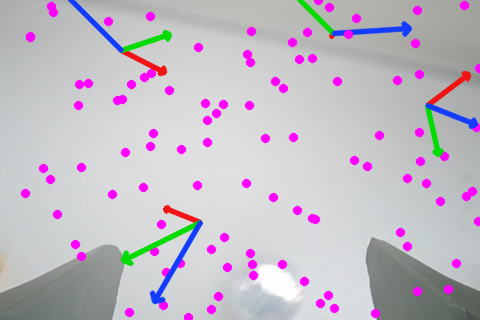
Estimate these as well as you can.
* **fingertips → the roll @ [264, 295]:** 194 mm
